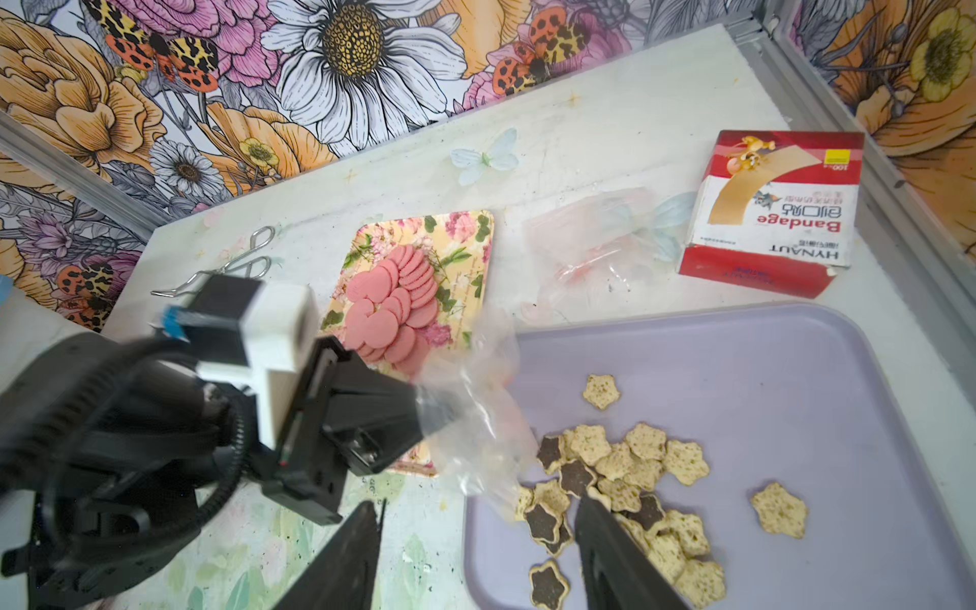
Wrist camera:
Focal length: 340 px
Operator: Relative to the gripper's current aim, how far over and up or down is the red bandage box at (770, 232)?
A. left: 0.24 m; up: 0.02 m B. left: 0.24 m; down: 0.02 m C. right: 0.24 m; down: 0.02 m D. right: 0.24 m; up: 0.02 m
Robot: D
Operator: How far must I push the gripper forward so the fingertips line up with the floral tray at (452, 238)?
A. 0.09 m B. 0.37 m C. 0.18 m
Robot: B
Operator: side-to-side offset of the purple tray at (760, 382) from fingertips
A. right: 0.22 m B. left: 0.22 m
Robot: A
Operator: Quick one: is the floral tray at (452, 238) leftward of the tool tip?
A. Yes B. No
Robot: A
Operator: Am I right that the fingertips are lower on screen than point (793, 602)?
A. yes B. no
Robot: B
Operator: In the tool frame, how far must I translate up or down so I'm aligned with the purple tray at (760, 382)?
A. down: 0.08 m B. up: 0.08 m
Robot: A
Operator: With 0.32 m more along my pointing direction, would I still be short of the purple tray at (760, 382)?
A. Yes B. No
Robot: B
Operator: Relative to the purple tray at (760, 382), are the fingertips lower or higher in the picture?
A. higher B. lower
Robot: B
